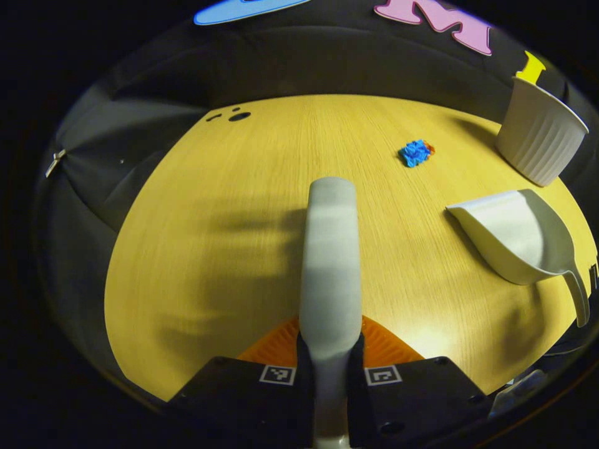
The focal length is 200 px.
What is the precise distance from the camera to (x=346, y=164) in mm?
257

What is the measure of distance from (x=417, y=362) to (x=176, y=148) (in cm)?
51.9

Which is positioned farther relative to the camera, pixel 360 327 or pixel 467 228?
pixel 467 228

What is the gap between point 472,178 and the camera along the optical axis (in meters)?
0.223

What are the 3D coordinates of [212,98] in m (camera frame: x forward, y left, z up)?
(0.403, 0.254, 0.388)

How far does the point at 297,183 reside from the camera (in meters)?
0.242

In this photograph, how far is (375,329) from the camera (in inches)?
4.15

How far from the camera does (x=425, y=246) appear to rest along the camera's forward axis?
175 mm

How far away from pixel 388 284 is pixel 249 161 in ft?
0.857

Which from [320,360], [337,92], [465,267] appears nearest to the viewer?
[320,360]

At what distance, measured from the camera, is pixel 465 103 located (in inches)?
13.90

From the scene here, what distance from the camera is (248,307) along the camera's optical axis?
0.160 metres

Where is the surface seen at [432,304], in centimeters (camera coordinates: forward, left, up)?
(14.1, -12.0, -8.5)

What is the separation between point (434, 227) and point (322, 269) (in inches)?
6.17

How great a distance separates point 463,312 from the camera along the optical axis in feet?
0.418

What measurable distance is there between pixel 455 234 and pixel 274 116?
0.417 m

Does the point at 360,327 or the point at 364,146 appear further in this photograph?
the point at 364,146

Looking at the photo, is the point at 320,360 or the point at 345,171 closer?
the point at 320,360

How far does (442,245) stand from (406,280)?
6.6 cm

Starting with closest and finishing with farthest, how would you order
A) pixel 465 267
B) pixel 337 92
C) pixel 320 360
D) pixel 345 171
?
pixel 320 360, pixel 465 267, pixel 345 171, pixel 337 92

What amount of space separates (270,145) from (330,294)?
0.282 metres

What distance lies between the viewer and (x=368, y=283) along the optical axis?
164mm

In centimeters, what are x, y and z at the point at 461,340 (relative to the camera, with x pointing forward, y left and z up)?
(11.0, -15.0, -12.8)
